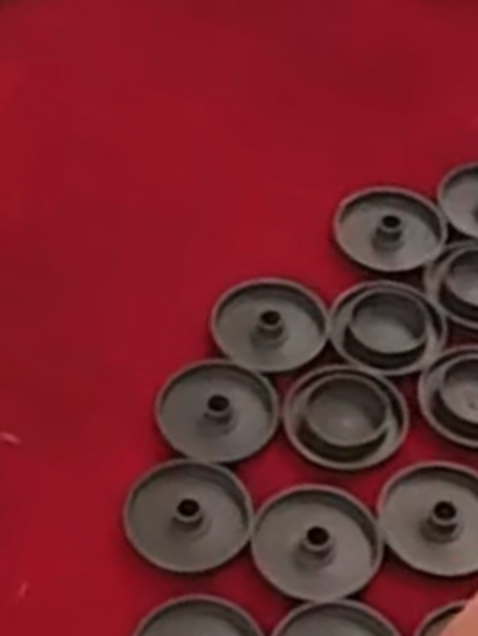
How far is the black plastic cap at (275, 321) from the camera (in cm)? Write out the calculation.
Edges: (209, 326), (328, 326)
Physical span: about 3.5 cm
Span in the image = 328 - 209 = 119 px
Focal length: about 1290 px
Depth = focal length * physical span / span in the image = 1290 * 3.5 / 119 = 37.9 cm
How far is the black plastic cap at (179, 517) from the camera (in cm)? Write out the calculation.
Edges: (121, 517), (252, 517)
Physical span: about 3.4 cm
Span in the image = 252 - 121 = 131 px
Depth = focal length * physical span / span in the image = 1290 * 3.4 / 131 = 33.5 cm
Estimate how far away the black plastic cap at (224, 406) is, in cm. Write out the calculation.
Edges: (153, 412), (280, 412)
Physical span: about 3.5 cm
Span in the image = 280 - 153 = 127 px
Depth = focal length * physical span / span in the image = 1290 * 3.5 / 127 = 35.6 cm
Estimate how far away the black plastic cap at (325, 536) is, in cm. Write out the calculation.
Edges: (249, 546), (383, 546)
Physical span: about 3.5 cm
Span in the image = 383 - 249 = 134 px
Depth = focal length * physical span / span in the image = 1290 * 3.5 / 134 = 33.7 cm
